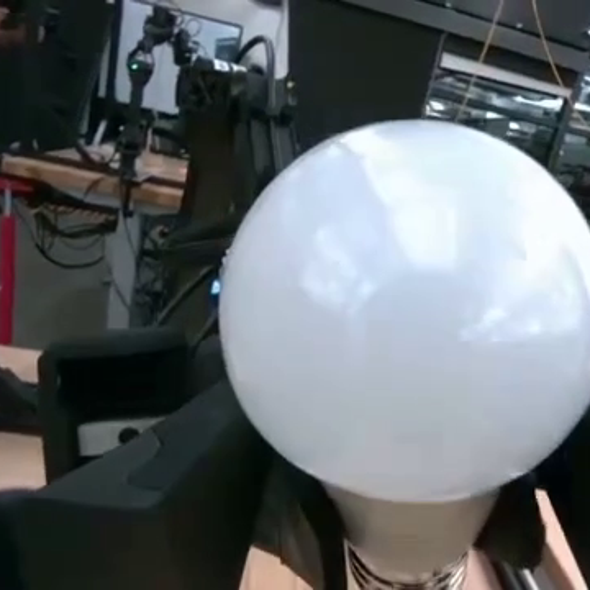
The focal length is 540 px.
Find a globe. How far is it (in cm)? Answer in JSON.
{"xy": [415, 312], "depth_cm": 6.0}
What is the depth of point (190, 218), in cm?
51.0
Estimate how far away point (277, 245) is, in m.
0.07
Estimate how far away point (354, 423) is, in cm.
6.2
